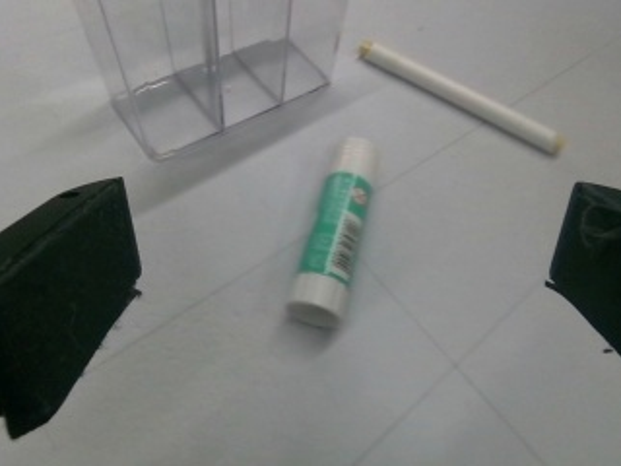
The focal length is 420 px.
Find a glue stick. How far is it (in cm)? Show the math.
Position in the image: (334, 230)
Edges: (313, 226), (360, 238)
Span in pixels = sqrt((360 - 313)**2 + (238 - 226)**2) = 49 px
Physical span ~ 2.2 cm
Distance = focal length * physical span / span in pixels = 420 * 2.2 / 49 = 18.9 cm
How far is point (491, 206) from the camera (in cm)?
23.8
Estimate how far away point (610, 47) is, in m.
0.34
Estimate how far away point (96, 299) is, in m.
0.07
